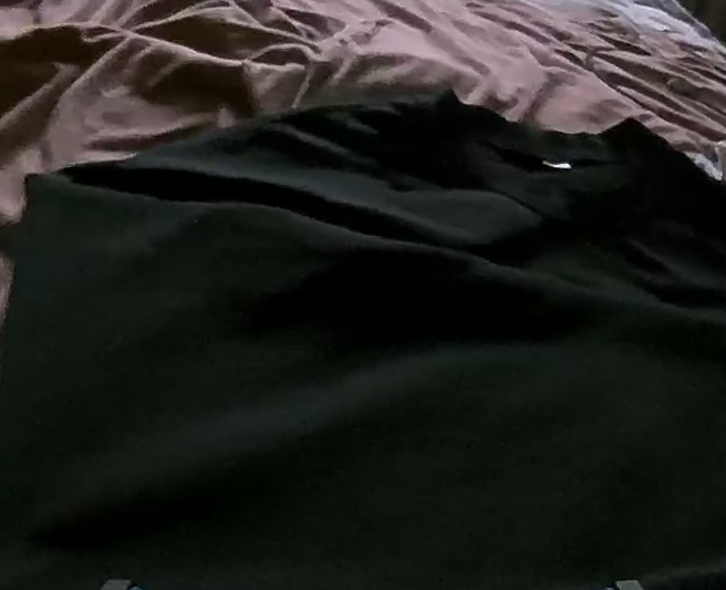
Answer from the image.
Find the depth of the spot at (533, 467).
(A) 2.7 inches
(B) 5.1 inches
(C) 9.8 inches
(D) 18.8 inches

C

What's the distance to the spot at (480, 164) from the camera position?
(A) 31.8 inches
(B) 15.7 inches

B

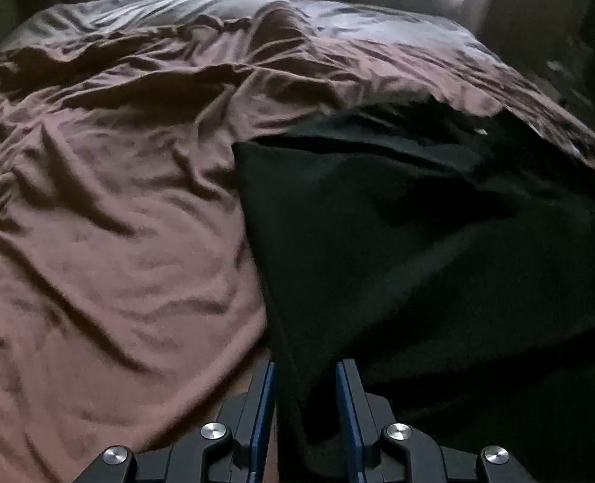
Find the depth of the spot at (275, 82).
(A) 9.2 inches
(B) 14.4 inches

B

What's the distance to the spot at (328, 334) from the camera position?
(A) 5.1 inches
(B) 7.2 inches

B

